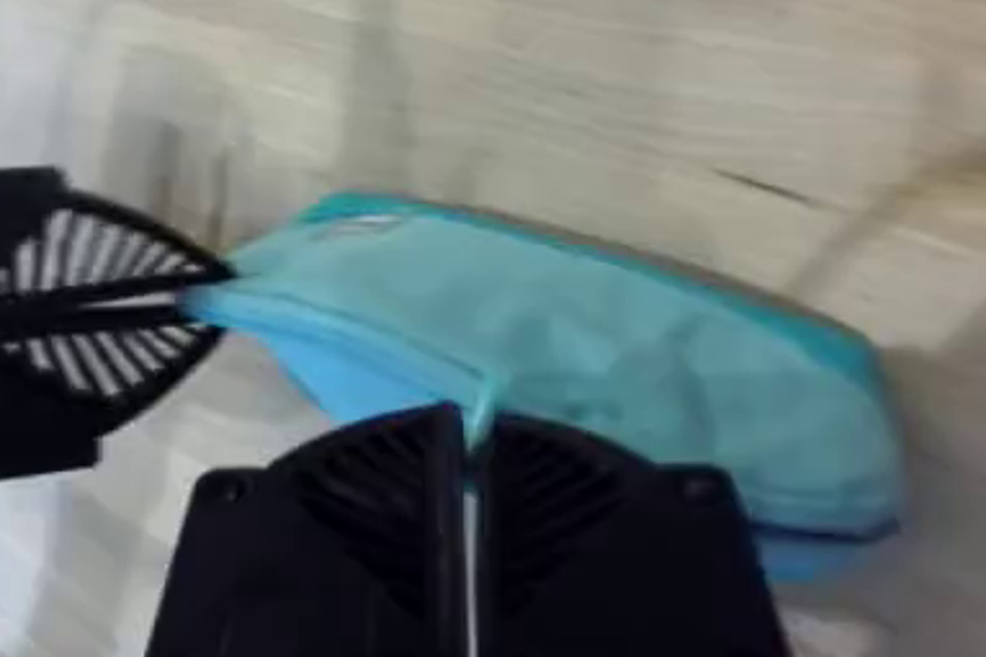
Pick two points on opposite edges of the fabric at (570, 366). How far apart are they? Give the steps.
True span ≈ 21.0 cm
Opposite edges: (242, 248), (903, 487)
Span in pixels = √((903 - 242)² + (487 - 248)²) = 703 px
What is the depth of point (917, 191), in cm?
27.2
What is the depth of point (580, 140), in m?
0.32
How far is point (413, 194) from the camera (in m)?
0.35
